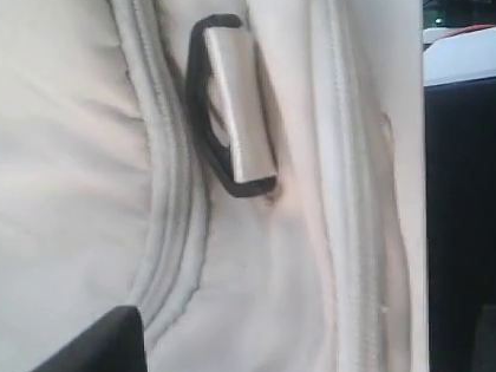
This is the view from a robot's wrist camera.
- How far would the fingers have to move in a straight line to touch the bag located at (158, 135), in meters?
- About 0.081 m.
